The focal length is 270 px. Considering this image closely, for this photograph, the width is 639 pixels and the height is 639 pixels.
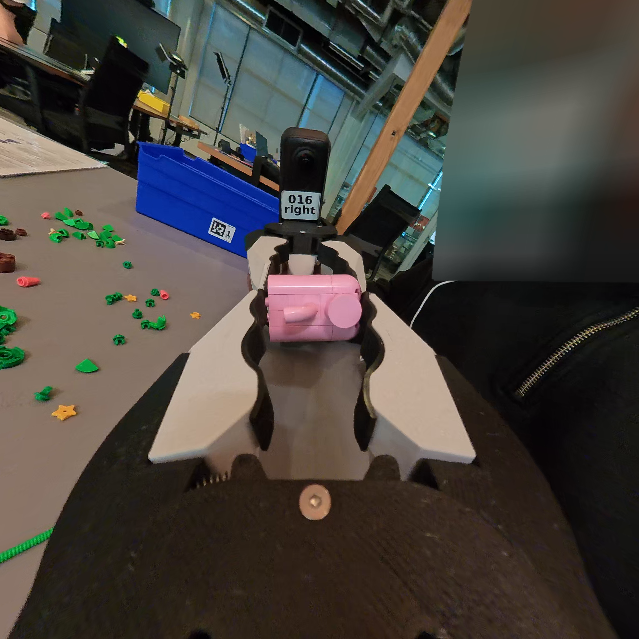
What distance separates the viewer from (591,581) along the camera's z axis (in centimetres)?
14.6

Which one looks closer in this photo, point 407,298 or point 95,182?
point 407,298

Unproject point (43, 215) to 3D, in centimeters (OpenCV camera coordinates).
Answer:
(-31.2, -11.7, 30.3)

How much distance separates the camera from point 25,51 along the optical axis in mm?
1705

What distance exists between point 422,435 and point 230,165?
5.930ft

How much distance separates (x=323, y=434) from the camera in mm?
237

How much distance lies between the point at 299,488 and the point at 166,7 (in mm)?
7788

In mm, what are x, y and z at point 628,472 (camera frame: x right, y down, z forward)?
(178, 88, 154)

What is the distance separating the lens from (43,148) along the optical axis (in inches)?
18.62

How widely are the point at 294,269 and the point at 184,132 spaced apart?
15.510 feet

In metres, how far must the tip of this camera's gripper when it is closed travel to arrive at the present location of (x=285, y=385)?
0.144

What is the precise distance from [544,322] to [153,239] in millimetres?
475

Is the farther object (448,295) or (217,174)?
(217,174)

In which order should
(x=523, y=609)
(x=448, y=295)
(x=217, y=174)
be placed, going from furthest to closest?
(x=217, y=174), (x=448, y=295), (x=523, y=609)

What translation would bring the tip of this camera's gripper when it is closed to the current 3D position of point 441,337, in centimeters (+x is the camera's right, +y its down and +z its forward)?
(13.2, 3.4, 13.6)

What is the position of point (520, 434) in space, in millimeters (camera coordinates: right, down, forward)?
(155, 89, 207)

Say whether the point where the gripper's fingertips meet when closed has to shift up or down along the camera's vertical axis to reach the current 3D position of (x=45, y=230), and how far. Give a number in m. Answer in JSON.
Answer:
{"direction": "up", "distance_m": 0.081}

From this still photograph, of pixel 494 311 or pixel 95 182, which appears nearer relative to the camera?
pixel 494 311

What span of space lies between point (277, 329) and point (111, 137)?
252.1 cm

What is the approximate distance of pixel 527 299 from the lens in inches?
9.35

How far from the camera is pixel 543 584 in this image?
0.041m

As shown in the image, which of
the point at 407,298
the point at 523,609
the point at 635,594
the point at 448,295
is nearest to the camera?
the point at 523,609

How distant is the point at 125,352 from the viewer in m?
0.210

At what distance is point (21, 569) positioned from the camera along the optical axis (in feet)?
0.346

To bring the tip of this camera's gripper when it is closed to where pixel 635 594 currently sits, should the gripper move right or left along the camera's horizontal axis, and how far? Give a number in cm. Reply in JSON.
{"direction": "right", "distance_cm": 15.7}

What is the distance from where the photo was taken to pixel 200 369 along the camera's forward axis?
85mm

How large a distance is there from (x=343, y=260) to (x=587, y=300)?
0.627ft
